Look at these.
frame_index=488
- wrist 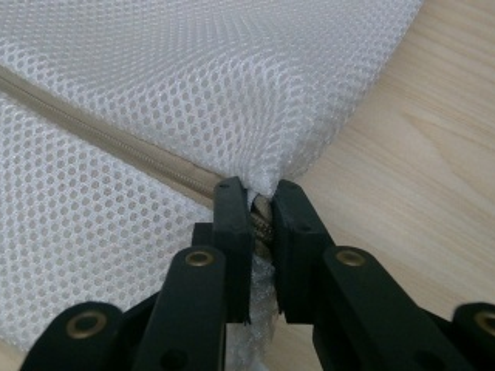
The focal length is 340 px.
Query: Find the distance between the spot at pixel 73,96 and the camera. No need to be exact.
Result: In camera coordinates, the spot at pixel 73,96 has a depth of 131 mm.
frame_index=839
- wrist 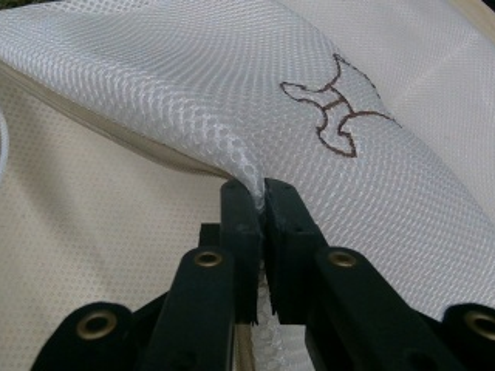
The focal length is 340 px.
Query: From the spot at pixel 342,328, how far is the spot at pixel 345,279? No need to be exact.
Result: Taking depth into account, the spot at pixel 342,328 and the spot at pixel 345,279 are 11 mm apart.
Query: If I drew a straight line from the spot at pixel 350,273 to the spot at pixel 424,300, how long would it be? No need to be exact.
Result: Between the spot at pixel 350,273 and the spot at pixel 424,300, the distance is 174 mm.
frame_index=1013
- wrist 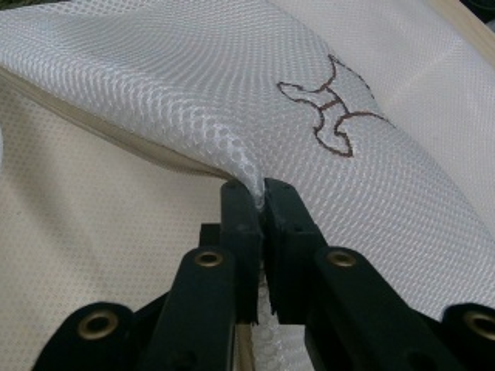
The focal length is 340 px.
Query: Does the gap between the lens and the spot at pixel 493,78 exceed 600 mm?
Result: No
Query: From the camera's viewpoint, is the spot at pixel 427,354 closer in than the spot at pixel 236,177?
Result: Yes
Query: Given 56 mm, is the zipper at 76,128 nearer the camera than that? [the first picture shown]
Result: No
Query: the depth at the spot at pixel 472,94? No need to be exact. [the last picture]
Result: The spot at pixel 472,94 is at a depth of 338 mm.
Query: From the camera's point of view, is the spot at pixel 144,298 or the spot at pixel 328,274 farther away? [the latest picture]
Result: Between the spot at pixel 144,298 and the spot at pixel 328,274, the one that lies farther from the camera is the spot at pixel 144,298.
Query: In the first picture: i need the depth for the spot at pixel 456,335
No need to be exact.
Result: The spot at pixel 456,335 is at a depth of 59 mm.
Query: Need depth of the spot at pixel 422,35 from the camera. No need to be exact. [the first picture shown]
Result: From the lens, the spot at pixel 422,35 is about 193 mm away.
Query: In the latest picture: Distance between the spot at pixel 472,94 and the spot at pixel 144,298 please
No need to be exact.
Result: distance from the spot at pixel 472,94 to the spot at pixel 144,298 is roughly 348 mm
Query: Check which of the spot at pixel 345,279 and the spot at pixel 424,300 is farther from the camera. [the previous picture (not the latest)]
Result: Comparing how far the spot at pixel 345,279 and the spot at pixel 424,300 are from the camera, the farther is the spot at pixel 424,300.
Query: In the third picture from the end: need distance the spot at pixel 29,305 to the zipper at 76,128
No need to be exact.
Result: The direct distance between the spot at pixel 29,305 and the zipper at 76,128 works out to 71 mm.
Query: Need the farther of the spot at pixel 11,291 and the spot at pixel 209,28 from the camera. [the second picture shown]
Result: Given the spot at pixel 11,291 and the spot at pixel 209,28, the farther one from the lens is the spot at pixel 209,28.
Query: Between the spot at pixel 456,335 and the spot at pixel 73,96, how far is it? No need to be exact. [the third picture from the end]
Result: Measured in 3D, the distance from the spot at pixel 73,96 to the spot at pixel 456,335 is 143 mm.
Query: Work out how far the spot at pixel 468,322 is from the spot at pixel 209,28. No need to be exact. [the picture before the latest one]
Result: Taking depth into account, the spot at pixel 468,322 and the spot at pixel 209,28 are 241 mm apart.
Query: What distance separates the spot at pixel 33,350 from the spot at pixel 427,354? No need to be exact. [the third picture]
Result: Measured in 3D, the distance from the spot at pixel 33,350 to the spot at pixel 427,354 is 194 mm.
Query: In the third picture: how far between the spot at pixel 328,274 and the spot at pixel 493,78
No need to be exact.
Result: Measured point to point, the spot at pixel 328,274 and the spot at pixel 493,78 are 369 mm apart.
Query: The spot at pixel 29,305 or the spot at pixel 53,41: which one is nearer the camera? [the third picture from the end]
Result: Depth-wise, of the spot at pixel 29,305 and the spot at pixel 53,41, the nearer is the spot at pixel 29,305.
